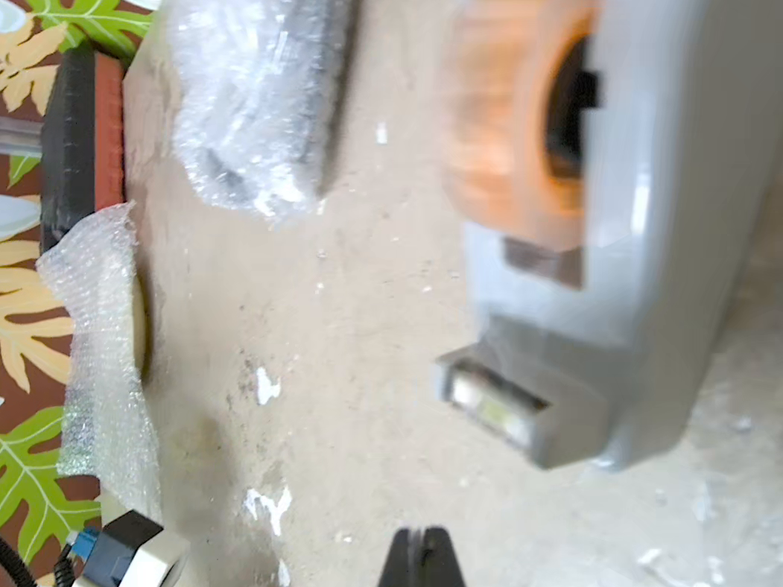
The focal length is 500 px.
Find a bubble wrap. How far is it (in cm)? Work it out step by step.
Pixel: (86, 267)
Edge pixels: (82, 220), (111, 492)
Apparent size = √((111 − 82)² + (492 − 220)²) = 274 px
Real size ≈ 32.2 cm
Distance = focal length × real size / apparent size = 500 × 32.2 / 274 = 58.8 cm
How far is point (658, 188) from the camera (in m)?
0.088
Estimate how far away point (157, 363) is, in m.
0.475
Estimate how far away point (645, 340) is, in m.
0.101
